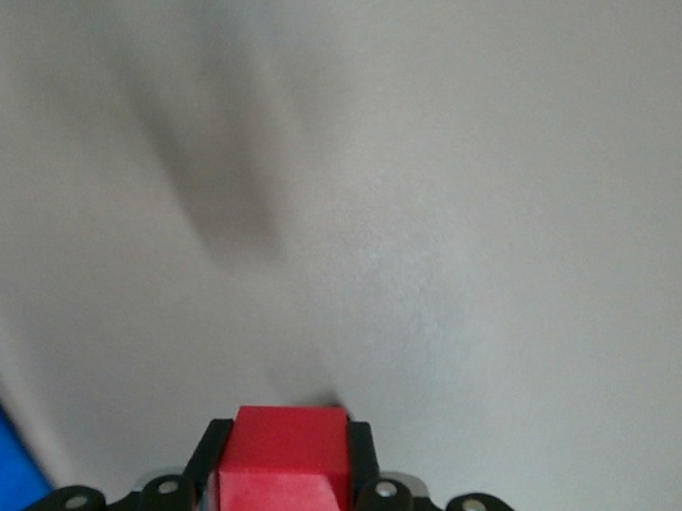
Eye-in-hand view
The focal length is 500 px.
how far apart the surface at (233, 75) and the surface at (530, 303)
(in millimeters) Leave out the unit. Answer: 188
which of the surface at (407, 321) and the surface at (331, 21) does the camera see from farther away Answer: surface at (407, 321)
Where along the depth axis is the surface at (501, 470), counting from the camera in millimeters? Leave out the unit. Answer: 314
